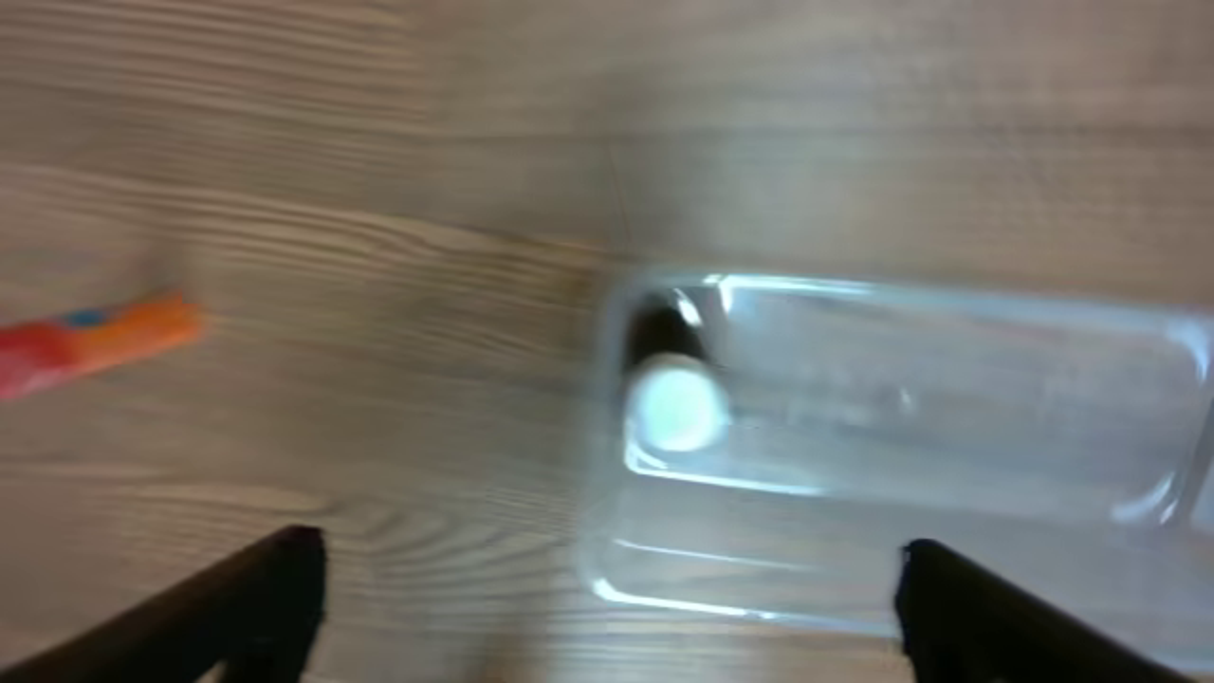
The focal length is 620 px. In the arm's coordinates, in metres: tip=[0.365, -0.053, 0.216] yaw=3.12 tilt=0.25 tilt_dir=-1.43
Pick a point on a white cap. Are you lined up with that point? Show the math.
White cap: pixel (676, 395)
Going straight down, the gripper lands at: (626, 319)
Error right in the image ≈ 0.018 m
Error up in the image ≈ -0.006 m
Image right, in the arm's axes = (cos(yaw), sin(yaw)) = (cos(3.12), sin(3.12)) = (-1.000, 0.022)
Image up, in the arm's axes = (-sin(yaw), cos(yaw)) = (-0.022, -1.000)
Move = error right * image right + error up * image up = 0.018 * (-1.000, 0.022) + (-0.006) * (-0.022, -1.000) = (-0.018, 0.006) m
New position = tip + move = (0.365, -0.053) + (-0.018, 0.006) = (0.347, -0.047) m
Length of the move = sqrt((-0.018)^2 + 0.006^2) = 0.019 m
Lined up (within 0.02 m)? 0.019 < 0.02, so yes
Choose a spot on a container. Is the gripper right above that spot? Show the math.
Container: pixel (975, 420)
Going straight down, the gripper lands at: (626, 319)
Error right in the image ≈ 0.182 m
Error up in the image ≈ -0.049 m
Image right, in the arm's axes = (cos(yaw), sin(yaw)) = (cos(3.12), sin(3.12)) = (-1.000, 0.022)
Image up, in the arm's axes = (-sin(yaw), cos(yaw)) = (-0.022, -1.000)
Move = error right * image right + error up * image up = 0.182 * (-1.000, 0.022) + (-0.049) * (-0.022, -1.000) = (-0.181, 0.053) m
New position = tip + move = (0.365, -0.053) + (-0.181, 0.053) = (0.184, 0.000) m
Length of the move = sqrt((-0.181)^2 + 0.053^2) = 0.189 m
Lined up (within 0.02 m)? 0.189 >= 0.02, so no
